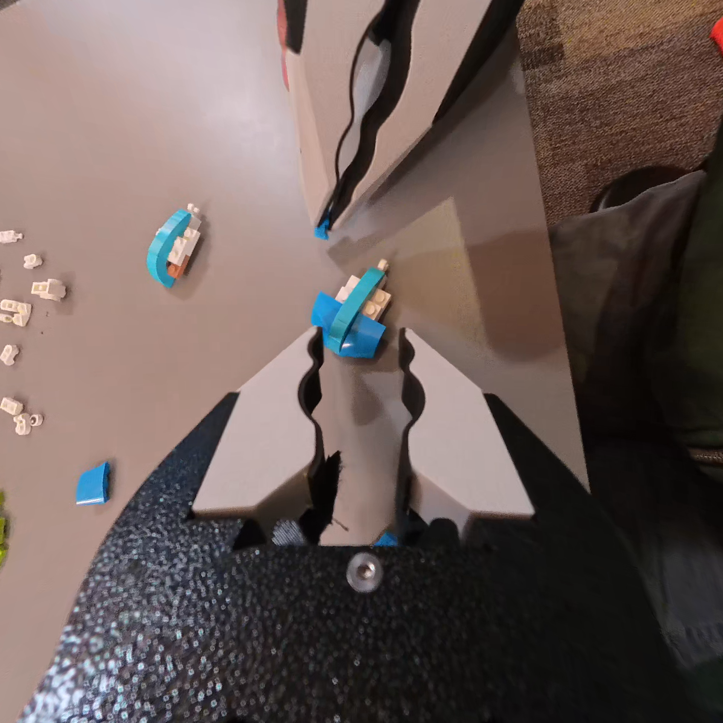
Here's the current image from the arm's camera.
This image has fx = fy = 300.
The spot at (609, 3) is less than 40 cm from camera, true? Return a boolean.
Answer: False
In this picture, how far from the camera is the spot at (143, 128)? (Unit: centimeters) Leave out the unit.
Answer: 21.8
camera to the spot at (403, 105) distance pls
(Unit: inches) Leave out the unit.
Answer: 4.8
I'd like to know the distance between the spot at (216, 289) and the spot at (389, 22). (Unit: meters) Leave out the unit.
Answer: 0.151
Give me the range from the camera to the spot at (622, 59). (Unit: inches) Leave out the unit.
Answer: 31.2
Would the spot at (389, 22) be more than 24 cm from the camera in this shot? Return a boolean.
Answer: False
